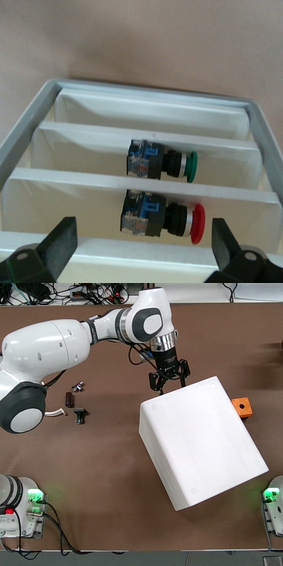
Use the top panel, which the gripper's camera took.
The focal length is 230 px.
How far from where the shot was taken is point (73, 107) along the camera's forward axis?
1.051 ft

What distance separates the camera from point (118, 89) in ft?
1.012

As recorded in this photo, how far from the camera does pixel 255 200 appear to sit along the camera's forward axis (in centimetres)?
20.6

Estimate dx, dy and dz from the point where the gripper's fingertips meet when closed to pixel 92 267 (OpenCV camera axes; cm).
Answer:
(-3.8, 2.9, 0.7)

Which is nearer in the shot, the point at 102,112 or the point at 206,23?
the point at 206,23

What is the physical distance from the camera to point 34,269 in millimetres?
98

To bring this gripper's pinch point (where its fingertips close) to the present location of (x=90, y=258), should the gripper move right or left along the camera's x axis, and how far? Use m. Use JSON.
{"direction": "left", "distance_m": 0.038}

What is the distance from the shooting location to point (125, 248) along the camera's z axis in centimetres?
16.6

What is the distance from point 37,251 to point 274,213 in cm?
20.0

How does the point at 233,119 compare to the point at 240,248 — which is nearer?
the point at 240,248

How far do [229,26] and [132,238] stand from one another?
10.02 inches

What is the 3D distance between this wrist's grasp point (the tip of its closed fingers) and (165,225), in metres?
0.056

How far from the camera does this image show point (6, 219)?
0.211 metres

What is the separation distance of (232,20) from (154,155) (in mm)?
172

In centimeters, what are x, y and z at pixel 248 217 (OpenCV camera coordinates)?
(10.6, 7.6, 21.9)

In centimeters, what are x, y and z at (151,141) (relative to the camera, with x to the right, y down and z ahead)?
(1.1, 0.0, 25.9)

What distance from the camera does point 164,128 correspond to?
0.329 m

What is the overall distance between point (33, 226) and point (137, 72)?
0.218 m

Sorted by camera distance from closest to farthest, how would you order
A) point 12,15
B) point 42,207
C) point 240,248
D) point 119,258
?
point 240,248, point 119,258, point 42,207, point 12,15

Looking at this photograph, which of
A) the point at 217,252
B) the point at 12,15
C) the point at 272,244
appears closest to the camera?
the point at 217,252

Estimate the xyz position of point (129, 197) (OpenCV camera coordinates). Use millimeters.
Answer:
(-11, 53, 216)

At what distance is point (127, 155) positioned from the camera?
282 mm

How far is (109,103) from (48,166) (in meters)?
0.111

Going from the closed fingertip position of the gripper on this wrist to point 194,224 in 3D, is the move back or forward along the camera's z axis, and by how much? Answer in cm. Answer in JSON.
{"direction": "forward", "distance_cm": 4.5}

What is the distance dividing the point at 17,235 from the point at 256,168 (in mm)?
238

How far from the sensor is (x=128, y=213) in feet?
0.699
